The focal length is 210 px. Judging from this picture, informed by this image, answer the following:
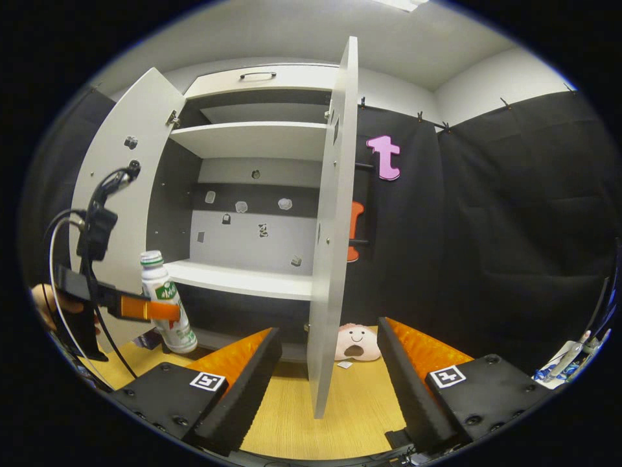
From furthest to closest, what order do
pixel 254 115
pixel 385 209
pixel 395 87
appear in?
pixel 395 87, pixel 385 209, pixel 254 115

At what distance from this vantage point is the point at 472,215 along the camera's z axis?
73.9cm

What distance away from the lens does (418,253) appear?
2.795ft

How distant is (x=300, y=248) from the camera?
67.7 centimetres

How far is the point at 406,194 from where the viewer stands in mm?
855

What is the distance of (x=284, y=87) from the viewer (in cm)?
43.6

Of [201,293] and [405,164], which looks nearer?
[201,293]

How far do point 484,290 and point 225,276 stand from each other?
100.0 centimetres

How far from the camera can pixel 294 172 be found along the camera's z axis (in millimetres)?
675

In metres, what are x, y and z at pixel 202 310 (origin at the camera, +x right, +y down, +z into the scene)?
(-0.396, 0.308, 0.625)

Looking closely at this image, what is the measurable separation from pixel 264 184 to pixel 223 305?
0.509 m

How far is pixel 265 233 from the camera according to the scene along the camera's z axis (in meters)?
0.672

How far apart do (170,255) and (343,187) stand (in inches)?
22.88

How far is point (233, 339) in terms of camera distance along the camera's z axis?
0.498 metres

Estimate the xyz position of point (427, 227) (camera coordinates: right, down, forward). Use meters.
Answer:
(0.539, -0.036, 0.854)

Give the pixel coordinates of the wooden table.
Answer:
(356, 402)

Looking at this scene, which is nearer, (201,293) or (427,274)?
(201,293)

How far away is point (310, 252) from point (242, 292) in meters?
0.315
